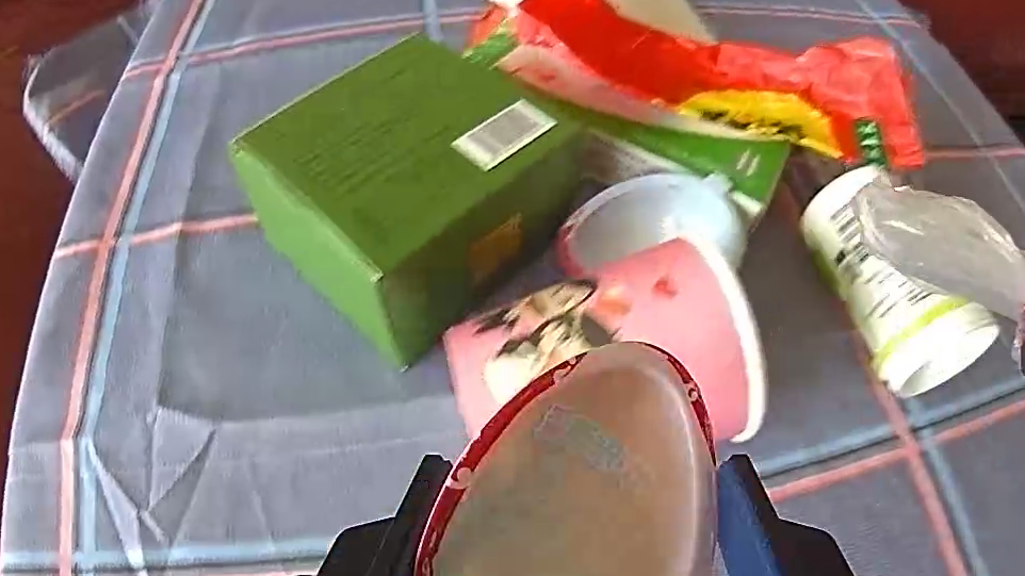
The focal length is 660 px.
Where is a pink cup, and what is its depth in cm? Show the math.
Pixel: (673, 295)
Edges: (445, 333), (760, 341)
Span in the image = √((760 - 445)² + (341 - 333)²) = 315 px
True span ≈ 9.4 cm
Depth = focal length · true span / span in the image = 660 · 9.4 / 315 = 19.7 cm
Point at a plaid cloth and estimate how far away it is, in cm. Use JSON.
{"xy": [206, 425], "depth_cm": 21.6}
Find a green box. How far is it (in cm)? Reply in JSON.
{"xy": [413, 179], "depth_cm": 21.0}
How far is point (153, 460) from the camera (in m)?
0.205
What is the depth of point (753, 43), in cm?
39.0
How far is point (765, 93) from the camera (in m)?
0.291
